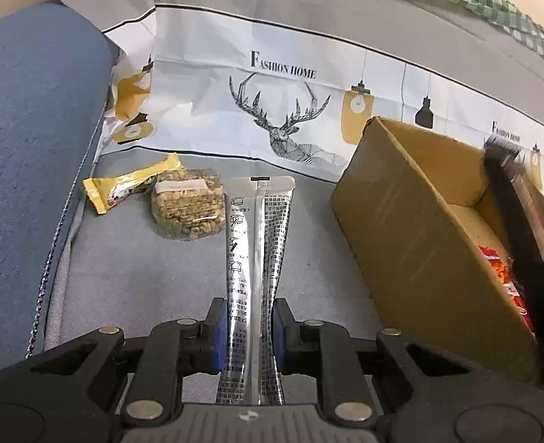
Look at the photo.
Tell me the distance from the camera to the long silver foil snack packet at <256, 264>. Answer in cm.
15.7 centimeters.
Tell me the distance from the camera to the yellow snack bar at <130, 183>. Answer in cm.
33.7 centimeters.
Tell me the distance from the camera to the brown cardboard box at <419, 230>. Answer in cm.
29.4 centimeters.
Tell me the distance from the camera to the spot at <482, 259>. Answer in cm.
22.4 centimeters.
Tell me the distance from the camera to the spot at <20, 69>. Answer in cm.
19.6 centimeters.
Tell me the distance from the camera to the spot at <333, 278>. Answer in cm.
35.5 centimeters.
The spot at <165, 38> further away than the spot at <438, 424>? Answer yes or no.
Yes.
